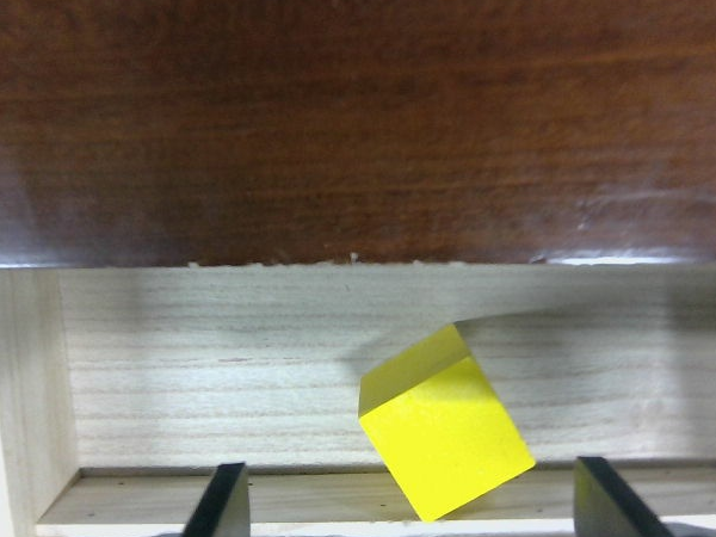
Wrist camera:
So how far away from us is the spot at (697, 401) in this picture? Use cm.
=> 25.1 cm
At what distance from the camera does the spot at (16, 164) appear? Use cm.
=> 15.8 cm
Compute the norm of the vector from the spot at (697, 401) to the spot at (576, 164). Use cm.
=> 16.4 cm
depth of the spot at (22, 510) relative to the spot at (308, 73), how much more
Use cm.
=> 6.6 cm
